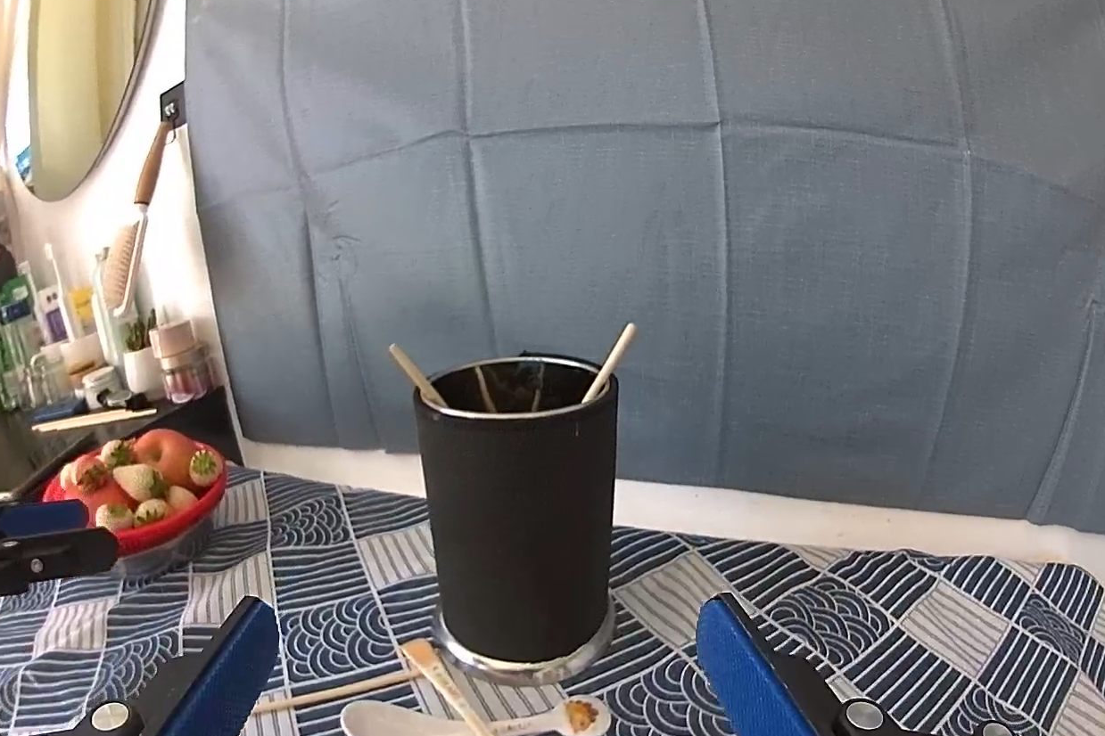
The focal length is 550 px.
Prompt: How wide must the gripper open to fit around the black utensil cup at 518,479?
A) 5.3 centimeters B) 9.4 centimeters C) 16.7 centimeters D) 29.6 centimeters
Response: B

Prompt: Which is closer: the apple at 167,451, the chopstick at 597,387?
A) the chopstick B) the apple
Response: A

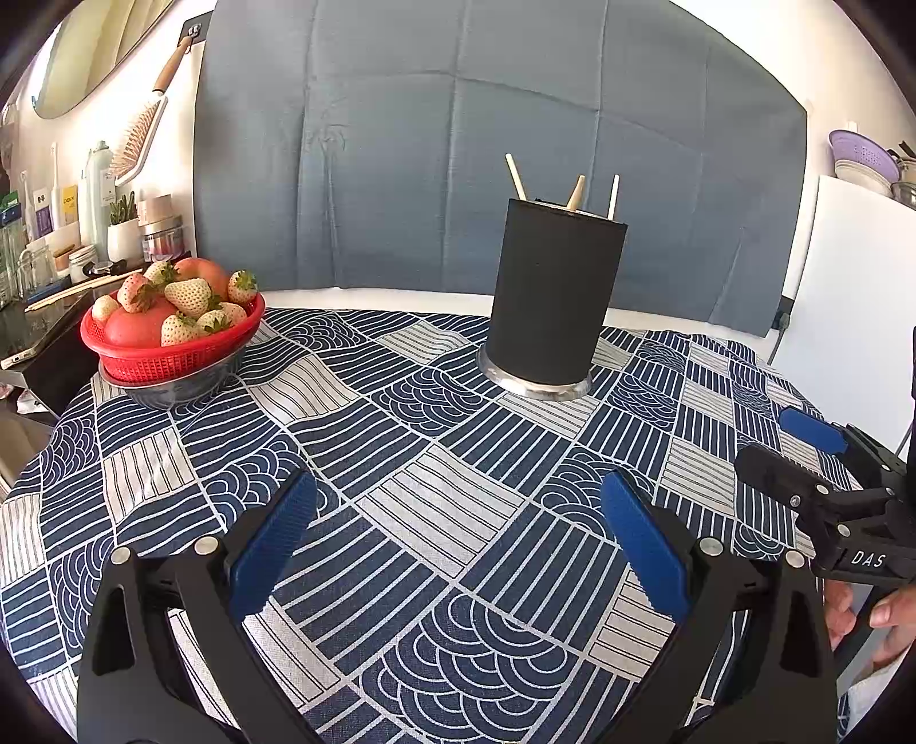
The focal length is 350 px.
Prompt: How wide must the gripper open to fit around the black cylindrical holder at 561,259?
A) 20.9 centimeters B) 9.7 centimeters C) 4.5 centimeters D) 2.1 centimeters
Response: B

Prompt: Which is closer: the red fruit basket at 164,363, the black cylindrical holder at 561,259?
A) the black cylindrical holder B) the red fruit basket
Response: B

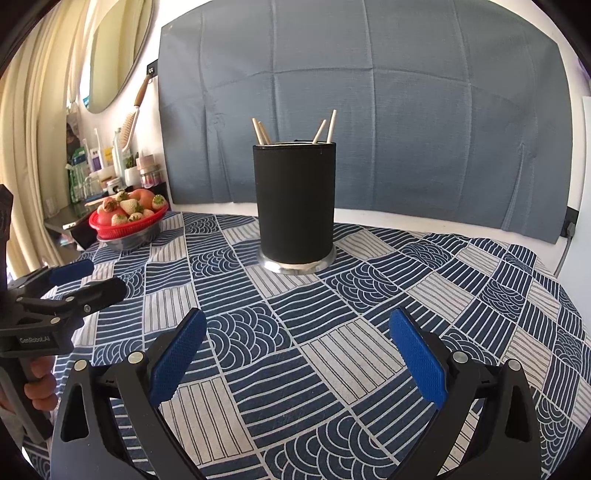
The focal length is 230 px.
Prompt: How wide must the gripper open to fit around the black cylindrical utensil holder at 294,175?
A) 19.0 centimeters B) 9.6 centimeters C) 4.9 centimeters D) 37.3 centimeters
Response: B

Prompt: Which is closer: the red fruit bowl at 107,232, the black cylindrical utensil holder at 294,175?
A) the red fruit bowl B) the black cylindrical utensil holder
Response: B

